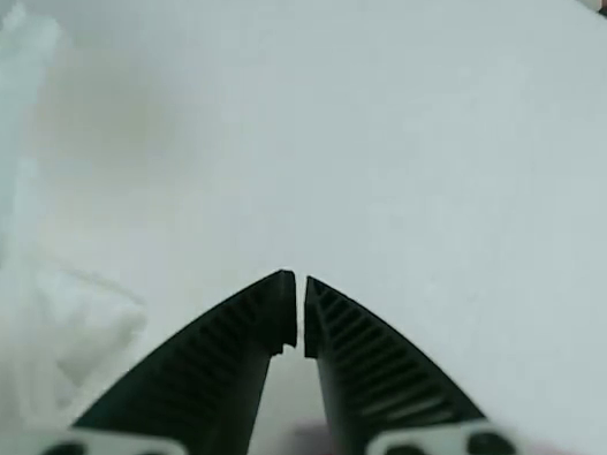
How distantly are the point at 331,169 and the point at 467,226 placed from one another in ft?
0.225

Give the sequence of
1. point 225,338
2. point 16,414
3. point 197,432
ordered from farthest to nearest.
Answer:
point 16,414 > point 225,338 > point 197,432

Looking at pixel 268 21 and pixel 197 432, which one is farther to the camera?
pixel 268 21

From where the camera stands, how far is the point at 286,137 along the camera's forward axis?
0.222 metres

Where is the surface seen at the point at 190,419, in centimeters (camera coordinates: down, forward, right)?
(3.1, 8.7, -1.8)

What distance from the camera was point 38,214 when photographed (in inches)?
7.96

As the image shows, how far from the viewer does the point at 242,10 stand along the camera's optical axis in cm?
22.1

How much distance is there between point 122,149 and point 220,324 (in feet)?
0.400

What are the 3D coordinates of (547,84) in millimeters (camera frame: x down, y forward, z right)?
(-70, 247, 119)

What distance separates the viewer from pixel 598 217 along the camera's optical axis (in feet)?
0.816

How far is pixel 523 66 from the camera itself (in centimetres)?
24.5

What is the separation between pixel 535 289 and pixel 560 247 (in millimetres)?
25

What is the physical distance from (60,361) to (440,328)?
15.5cm

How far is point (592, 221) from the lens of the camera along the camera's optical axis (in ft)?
0.814

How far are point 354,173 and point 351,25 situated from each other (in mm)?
67

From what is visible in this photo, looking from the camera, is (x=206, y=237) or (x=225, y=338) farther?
(x=206, y=237)

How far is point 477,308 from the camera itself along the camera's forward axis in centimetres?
23.4

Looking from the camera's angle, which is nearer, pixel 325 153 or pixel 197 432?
pixel 197 432

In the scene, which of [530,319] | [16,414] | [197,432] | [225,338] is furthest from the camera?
[530,319]

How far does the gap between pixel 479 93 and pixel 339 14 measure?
7.5 centimetres

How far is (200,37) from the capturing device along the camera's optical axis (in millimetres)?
218

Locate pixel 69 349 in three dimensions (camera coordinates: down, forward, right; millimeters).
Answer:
(46, 201, -88)

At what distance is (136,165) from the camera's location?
0.210 metres
